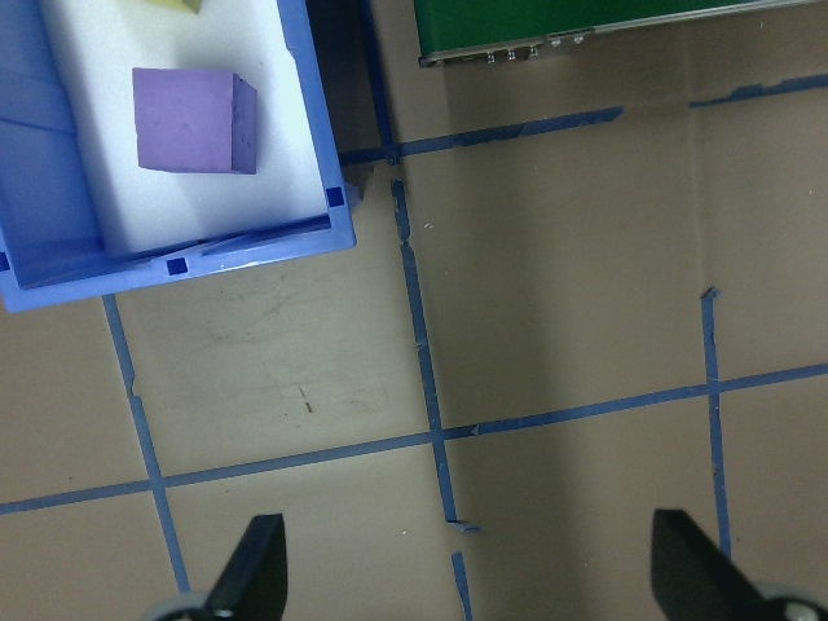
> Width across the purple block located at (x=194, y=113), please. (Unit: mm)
76 millimeters
